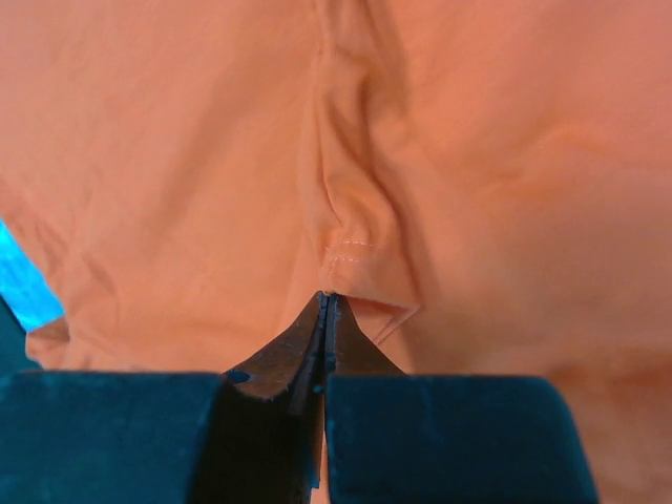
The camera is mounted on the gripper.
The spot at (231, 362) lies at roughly 22.3 centimetres from the camera.
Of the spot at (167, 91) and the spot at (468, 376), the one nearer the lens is the spot at (468, 376).
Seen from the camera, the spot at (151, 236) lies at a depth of 20.9 centimetres.
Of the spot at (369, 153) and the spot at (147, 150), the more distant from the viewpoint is the spot at (147, 150).
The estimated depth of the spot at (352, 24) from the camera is 13.6 centimetres.
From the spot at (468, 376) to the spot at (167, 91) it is 18.1 centimetres.
